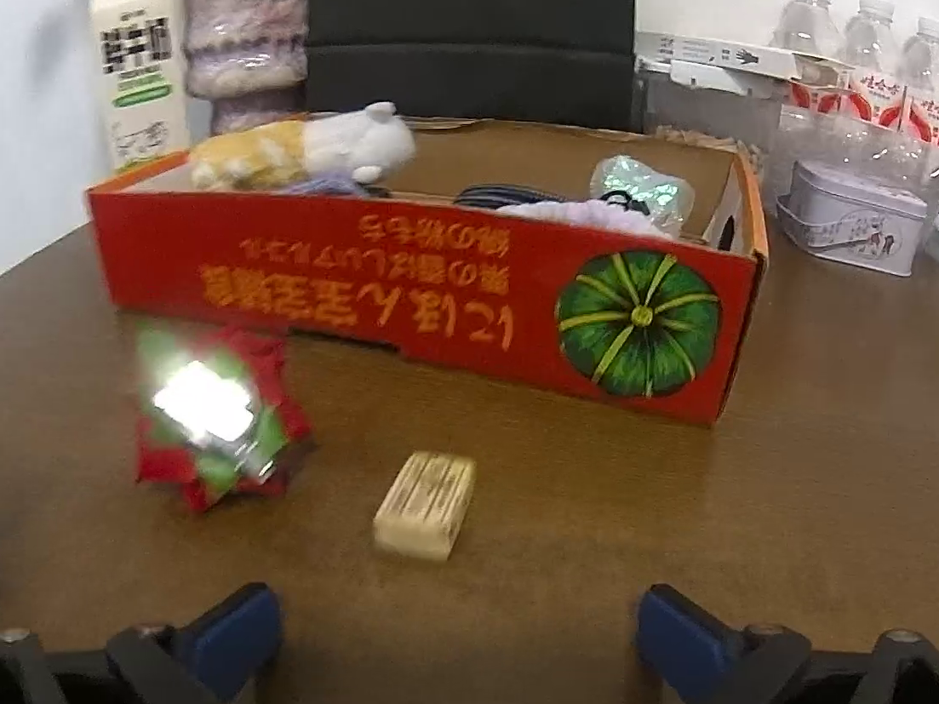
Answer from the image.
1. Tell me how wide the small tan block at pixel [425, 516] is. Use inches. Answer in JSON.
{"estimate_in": 0.9}
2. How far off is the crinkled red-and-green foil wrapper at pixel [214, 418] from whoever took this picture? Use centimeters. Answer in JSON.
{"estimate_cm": 18.3}
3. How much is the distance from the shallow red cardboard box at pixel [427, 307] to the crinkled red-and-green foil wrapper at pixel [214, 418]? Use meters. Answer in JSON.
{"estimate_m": 0.099}
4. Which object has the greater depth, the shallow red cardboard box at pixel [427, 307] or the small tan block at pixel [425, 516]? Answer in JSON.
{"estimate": "shallow red cardboard box"}
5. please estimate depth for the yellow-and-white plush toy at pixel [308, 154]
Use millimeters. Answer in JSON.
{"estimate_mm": 347}
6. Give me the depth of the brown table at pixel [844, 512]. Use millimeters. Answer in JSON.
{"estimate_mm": 195}
